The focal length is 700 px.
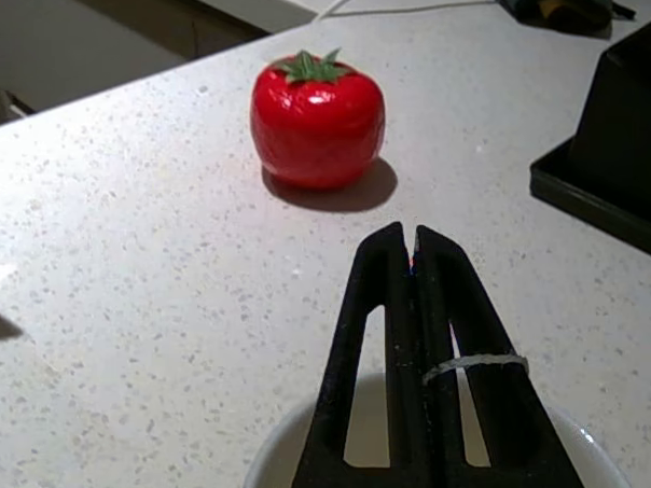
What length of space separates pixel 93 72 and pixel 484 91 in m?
0.697

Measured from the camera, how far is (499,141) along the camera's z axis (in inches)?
18.75

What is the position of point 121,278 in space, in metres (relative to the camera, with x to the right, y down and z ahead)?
(-0.101, 0.018, 0.352)

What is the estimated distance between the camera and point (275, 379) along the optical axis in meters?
0.305

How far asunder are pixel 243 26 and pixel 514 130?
0.365 meters

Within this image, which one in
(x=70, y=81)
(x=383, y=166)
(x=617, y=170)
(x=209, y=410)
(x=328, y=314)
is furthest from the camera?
(x=70, y=81)

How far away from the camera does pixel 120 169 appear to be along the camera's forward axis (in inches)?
16.73

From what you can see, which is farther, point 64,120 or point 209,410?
point 64,120

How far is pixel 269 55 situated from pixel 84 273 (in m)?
0.274

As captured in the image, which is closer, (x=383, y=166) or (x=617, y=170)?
(x=617, y=170)

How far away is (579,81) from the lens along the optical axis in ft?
1.821

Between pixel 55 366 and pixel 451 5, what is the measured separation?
1.691 ft

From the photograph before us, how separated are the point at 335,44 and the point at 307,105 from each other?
0.227m

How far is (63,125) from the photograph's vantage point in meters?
0.460

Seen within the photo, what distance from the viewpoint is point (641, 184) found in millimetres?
380

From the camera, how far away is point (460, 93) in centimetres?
52.8

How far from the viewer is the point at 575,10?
63.1cm

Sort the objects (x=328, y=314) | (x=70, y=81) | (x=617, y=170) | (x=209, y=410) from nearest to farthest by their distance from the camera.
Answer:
(x=209, y=410)
(x=328, y=314)
(x=617, y=170)
(x=70, y=81)

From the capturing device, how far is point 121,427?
0.282 meters

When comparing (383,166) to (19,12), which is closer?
(383,166)

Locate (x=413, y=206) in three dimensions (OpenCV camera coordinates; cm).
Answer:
(5.2, -2.2, 41.2)

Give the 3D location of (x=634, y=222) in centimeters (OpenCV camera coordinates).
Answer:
(17.2, -1.2, 38.3)

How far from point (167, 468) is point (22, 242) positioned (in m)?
0.164
